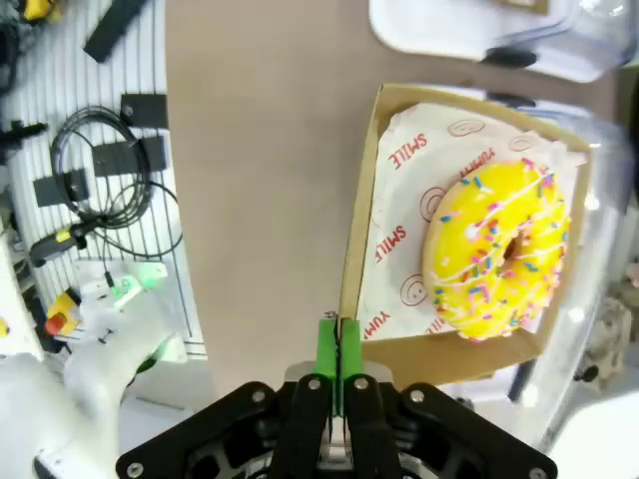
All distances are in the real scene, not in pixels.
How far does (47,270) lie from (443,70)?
0.861m

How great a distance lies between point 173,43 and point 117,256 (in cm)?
44.5

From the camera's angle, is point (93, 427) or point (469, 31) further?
point (93, 427)

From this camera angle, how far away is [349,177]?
0.420 meters

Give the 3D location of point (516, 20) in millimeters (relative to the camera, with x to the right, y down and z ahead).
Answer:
(225, -266, 322)

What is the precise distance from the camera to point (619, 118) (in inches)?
14.05

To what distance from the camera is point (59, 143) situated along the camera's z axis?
0.539 meters

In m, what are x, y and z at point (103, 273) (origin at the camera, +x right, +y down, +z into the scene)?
(-0.451, 0.054, 0.643)

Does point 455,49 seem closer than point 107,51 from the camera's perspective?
Yes

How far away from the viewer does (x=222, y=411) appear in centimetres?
9.1

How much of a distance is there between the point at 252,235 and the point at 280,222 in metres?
0.041

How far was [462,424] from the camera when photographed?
84 mm

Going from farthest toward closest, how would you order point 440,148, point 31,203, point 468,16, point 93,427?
point 31,203
point 93,427
point 468,16
point 440,148

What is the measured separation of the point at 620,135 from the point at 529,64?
198mm

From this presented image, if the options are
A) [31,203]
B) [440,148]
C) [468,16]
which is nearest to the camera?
[440,148]

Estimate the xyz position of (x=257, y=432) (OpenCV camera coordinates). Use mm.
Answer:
(-19, 53, 93)

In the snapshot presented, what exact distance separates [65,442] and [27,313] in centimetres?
42.7

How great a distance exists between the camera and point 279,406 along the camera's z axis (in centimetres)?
9.9

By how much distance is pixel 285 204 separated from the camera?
436 millimetres

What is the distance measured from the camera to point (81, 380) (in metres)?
0.440

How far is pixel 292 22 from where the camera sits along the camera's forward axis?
1.154 ft

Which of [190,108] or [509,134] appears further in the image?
[190,108]

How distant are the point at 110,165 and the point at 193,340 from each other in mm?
388
